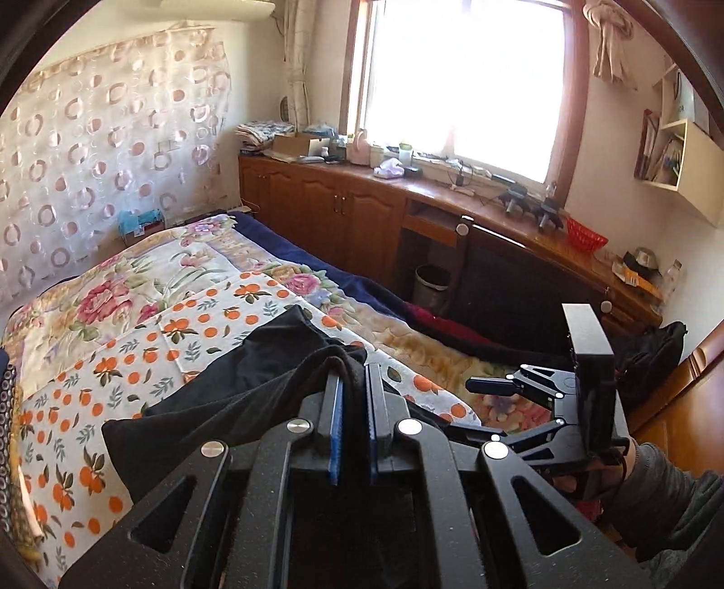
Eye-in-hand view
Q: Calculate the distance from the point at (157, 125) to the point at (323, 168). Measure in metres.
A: 1.18m
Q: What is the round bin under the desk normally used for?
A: Holding rubbish
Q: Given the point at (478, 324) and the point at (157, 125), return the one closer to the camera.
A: the point at (478, 324)
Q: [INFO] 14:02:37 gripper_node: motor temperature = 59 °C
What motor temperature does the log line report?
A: The log line reports a motor temperature of 59 °C.
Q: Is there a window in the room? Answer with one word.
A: Yes
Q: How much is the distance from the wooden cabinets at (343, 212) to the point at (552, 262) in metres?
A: 1.11m
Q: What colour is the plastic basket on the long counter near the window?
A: The basket is red.
